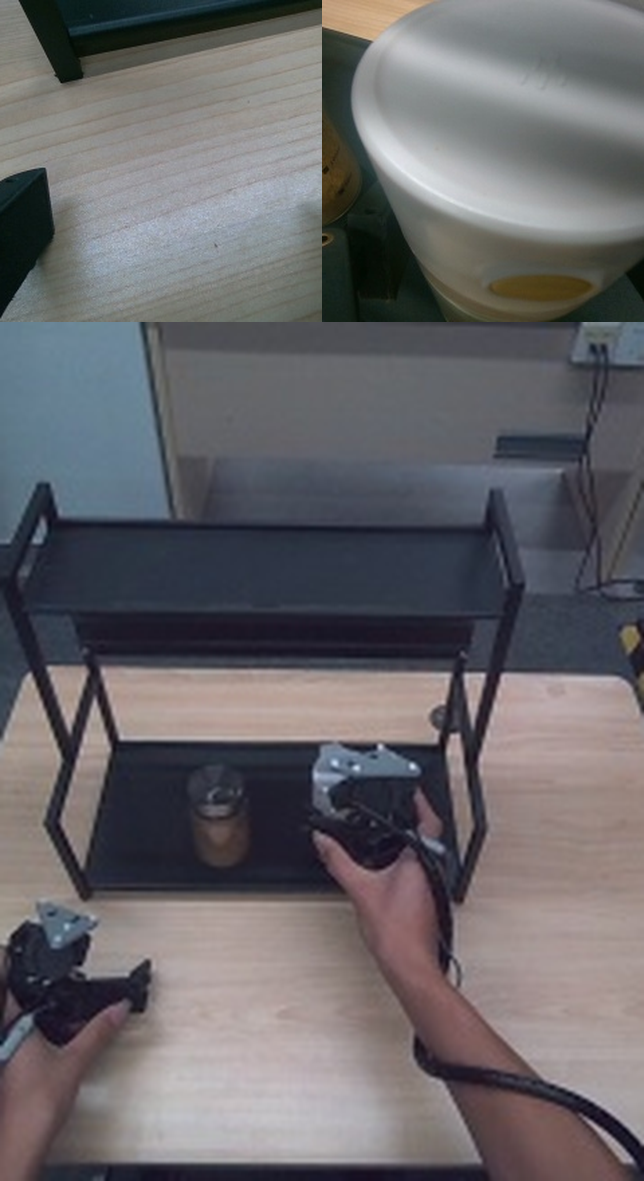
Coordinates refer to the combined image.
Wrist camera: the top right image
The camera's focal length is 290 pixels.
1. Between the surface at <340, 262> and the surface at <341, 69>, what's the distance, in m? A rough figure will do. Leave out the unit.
0.24
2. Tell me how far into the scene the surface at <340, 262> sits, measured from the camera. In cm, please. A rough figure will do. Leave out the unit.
6
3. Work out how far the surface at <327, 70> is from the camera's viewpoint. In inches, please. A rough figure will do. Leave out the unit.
10
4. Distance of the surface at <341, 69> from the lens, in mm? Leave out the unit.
257
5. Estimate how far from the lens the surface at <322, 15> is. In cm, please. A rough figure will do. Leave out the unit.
32
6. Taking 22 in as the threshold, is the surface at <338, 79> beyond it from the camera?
no
